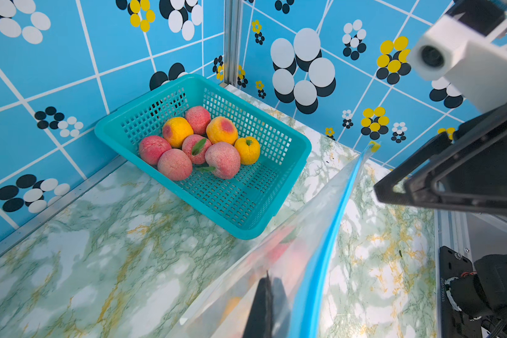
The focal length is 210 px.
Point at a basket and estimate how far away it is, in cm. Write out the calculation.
Pixel: (241, 202)
Opposite edges: (141, 96), (285, 197)
Size in the image = sqrt((285 - 141)^2 + (197 - 96)^2) = 176 px
Physical size: about 36.2 cm
Depth = focal length * physical size / size in the image = 210 * 36.2 / 176 = 43.2 cm
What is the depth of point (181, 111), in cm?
52.6
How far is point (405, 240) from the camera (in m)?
0.492
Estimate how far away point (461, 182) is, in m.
0.126
